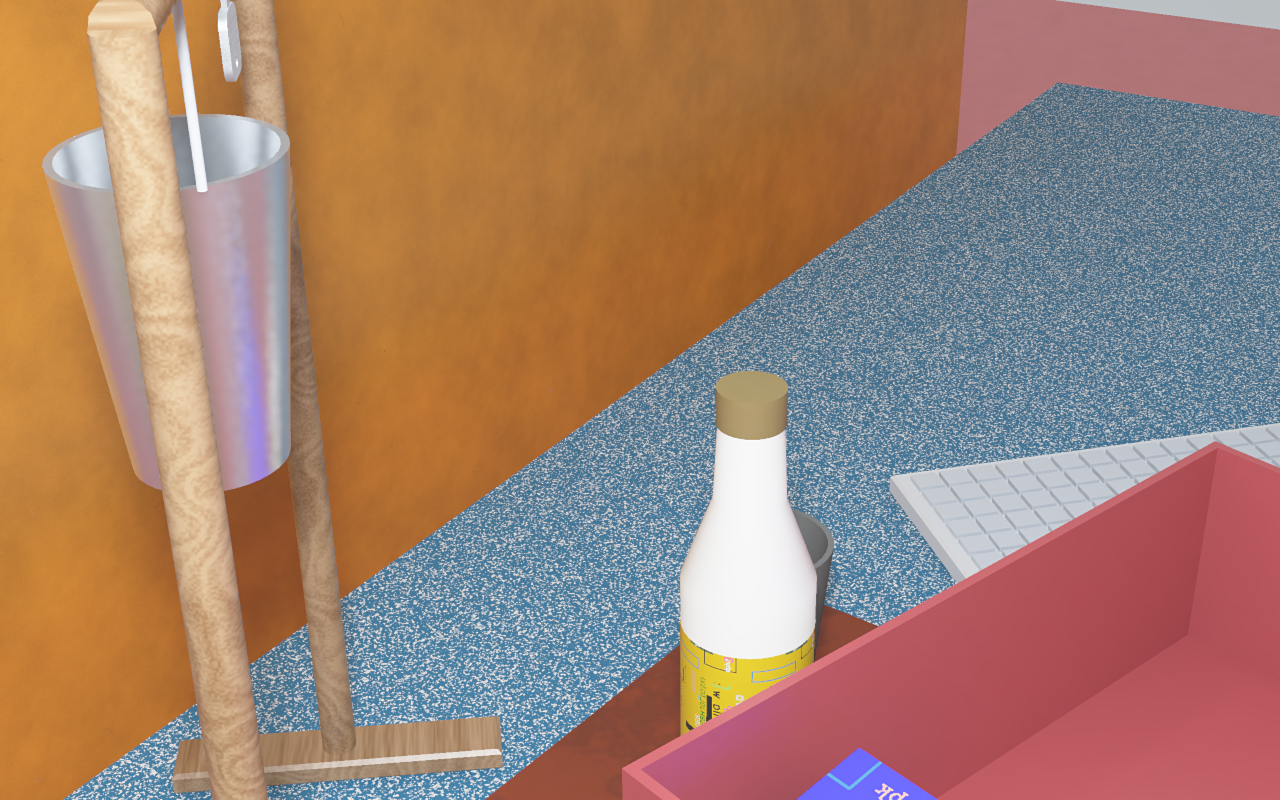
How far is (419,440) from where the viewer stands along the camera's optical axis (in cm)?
121.4

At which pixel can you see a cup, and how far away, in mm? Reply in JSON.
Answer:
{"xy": [224, 278], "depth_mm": 549}

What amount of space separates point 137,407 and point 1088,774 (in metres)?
0.50

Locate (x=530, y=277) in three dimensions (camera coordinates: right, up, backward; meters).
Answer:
(-0.082, 0.092, -1.284)

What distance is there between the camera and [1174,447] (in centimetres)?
110.1

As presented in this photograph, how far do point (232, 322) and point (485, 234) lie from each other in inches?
26.41

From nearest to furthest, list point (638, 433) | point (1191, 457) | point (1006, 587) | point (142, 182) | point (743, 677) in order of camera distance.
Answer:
point (142, 182) < point (743, 677) < point (1006, 587) < point (1191, 457) < point (638, 433)

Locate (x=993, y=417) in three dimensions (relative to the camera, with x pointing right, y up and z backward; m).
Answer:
(0.242, -0.012, -1.176)

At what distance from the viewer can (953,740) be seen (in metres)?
0.82

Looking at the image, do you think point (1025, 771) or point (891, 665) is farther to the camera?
point (1025, 771)

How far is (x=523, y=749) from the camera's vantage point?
0.87 m

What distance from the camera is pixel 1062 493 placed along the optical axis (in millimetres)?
1051

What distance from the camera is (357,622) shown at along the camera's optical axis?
0.97 metres

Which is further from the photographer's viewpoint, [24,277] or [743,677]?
[24,277]

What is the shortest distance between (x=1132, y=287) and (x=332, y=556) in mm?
797

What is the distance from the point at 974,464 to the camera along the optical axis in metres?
1.09

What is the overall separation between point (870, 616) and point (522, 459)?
1.431 feet

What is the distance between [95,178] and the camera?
58.1 cm
